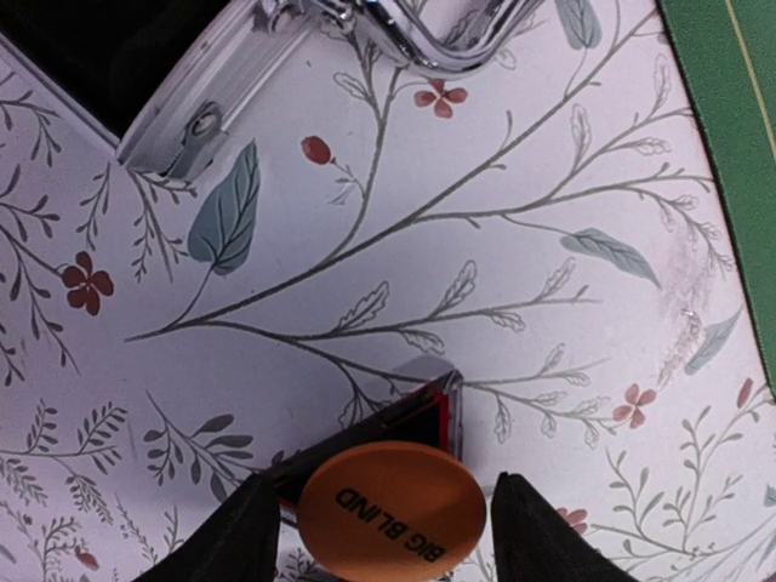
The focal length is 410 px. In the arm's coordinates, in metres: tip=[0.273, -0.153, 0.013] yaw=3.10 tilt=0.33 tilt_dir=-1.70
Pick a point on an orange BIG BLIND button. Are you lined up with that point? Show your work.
Orange BIG BLIND button: pixel (392, 512)
Where the gripper would land: (385, 494)
Error right in the image ≈ 0.001 m
Error up in the image ≈ -0.004 m
Image right, in the arm's axes = (cos(yaw), sin(yaw)) = (cos(3.10), sin(3.10)) = (-0.999, 0.042)
Image up, in the arm's axes = (-sin(yaw), cos(yaw)) = (-0.042, -0.999)
Move = error right × image right + error up × image up = 0.001 × (-0.999, 0.042) + (-0.004) × (-0.042, -0.999) = (-0.001, 0.004) m
New position = tip + move = (0.273, -0.153) + (-0.001, 0.004) = (0.272, -0.149) m
Length of the move = √((-0.001)² + 0.004²) = 0.004 m
Lined up (within 0.02 m)? 0.004 < 0.02, so yes
